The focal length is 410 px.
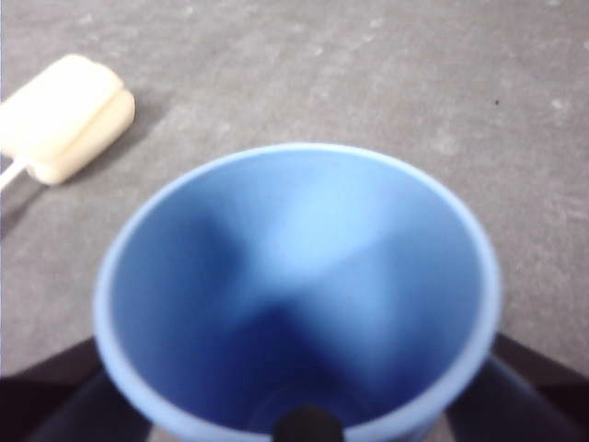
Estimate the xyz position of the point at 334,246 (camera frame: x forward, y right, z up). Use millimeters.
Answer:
(118, 9, -8)

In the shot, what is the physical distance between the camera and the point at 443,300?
9.1 cm

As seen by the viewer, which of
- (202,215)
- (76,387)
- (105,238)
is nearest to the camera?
(76,387)

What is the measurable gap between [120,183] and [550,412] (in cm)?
25.5

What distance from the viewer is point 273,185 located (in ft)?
0.36

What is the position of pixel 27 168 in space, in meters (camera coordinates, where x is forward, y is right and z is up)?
(0.251, -0.165, 0.031)

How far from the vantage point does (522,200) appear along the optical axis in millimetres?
228

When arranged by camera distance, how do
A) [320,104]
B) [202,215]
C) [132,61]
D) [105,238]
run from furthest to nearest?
[132,61] > [320,104] > [105,238] > [202,215]

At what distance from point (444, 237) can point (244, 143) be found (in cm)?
20.7

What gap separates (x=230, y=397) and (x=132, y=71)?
30.2 cm

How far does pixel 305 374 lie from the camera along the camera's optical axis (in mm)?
148

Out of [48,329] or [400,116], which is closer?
[48,329]

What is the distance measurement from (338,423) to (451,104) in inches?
10.46

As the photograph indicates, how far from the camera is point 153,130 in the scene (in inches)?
11.51

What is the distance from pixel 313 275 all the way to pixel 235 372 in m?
0.04

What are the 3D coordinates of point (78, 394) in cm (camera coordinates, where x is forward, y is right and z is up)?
(6.7, -3.6, -2.8)

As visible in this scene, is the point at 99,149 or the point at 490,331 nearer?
the point at 490,331

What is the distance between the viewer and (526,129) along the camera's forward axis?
0.26 metres

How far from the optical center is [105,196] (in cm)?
25.5

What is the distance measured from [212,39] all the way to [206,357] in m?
0.33

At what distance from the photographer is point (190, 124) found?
0.29m

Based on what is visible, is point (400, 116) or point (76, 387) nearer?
point (76, 387)

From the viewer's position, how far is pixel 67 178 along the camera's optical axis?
26.3 cm
